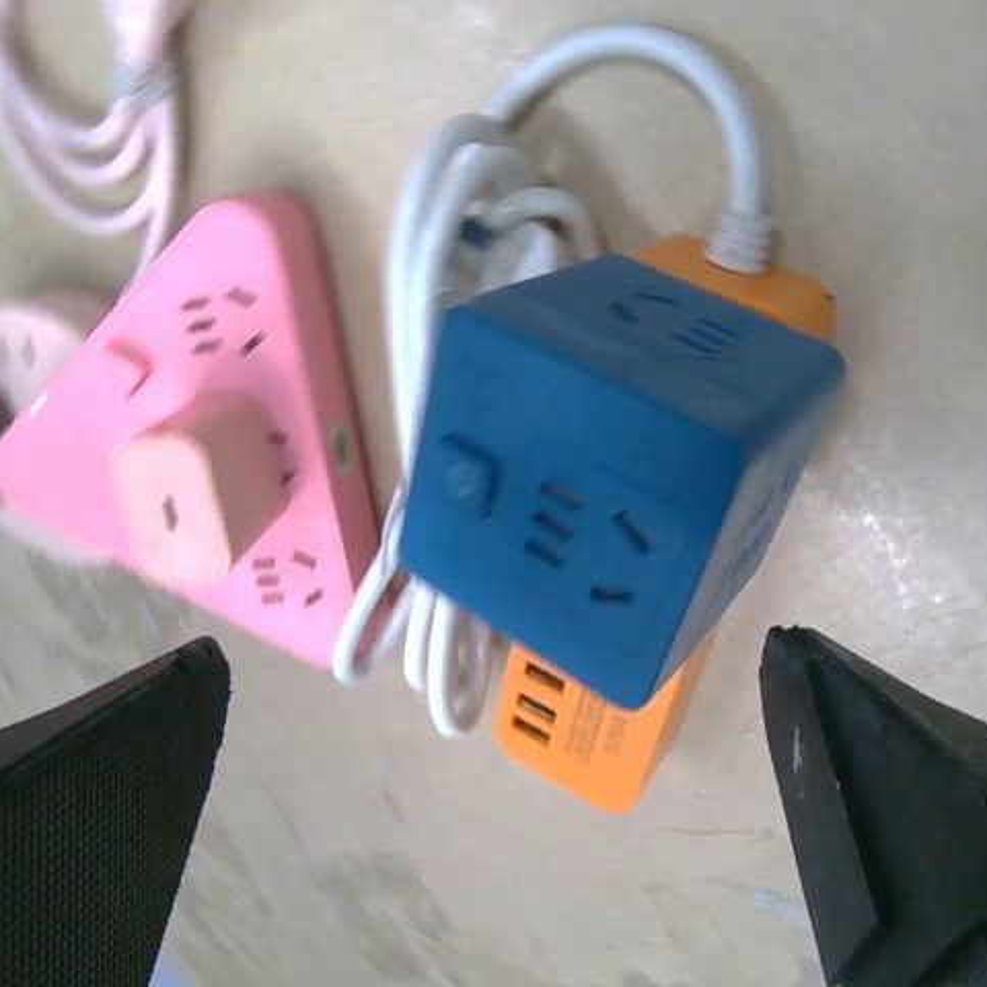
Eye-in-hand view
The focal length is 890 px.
1. Relative to the small pink plug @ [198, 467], tell me if the blue socket block @ [628, 401] is right or left in the image.
right
2. Is the width of the small pink plug greater than 2 centimeters? (yes/no)
yes
